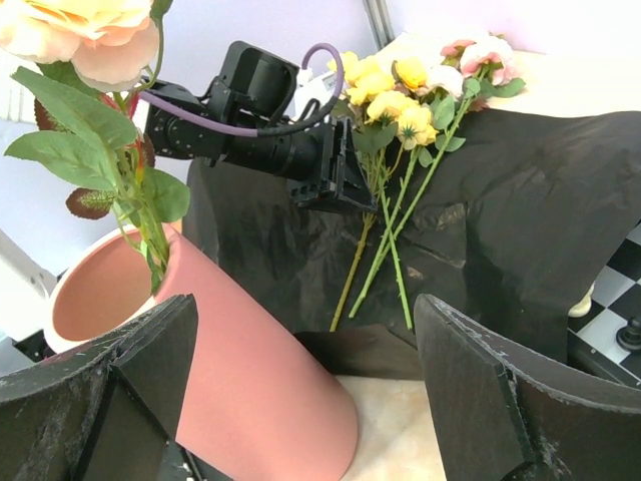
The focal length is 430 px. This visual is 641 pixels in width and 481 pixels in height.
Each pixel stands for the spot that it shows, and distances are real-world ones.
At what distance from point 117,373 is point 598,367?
1.203 ft

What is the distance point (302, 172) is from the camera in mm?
495

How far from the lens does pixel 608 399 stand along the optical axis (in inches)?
2.54

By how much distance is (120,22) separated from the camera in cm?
12.8

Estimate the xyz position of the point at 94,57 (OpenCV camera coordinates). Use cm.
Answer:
(-7.0, -5.7, 13.2)

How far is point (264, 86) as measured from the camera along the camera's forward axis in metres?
0.426

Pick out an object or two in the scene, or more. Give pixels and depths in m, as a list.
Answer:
- vase [269, 391]: 0.286 m
- flowers [410, 85]: 0.650 m

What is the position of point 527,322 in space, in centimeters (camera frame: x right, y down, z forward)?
(17.5, 6.9, 36.6)

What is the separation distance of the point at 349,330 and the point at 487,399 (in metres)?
0.240

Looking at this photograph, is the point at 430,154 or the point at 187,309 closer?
the point at 187,309

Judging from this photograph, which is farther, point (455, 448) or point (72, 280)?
point (72, 280)

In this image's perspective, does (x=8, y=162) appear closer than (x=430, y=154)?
No

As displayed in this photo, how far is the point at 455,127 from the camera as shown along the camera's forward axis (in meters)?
0.608

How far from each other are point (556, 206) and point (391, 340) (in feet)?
0.745

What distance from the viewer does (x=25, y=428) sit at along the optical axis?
0.059m

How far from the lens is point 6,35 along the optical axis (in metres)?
0.116

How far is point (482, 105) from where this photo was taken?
64.5 cm

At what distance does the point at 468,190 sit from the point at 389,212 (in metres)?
0.102
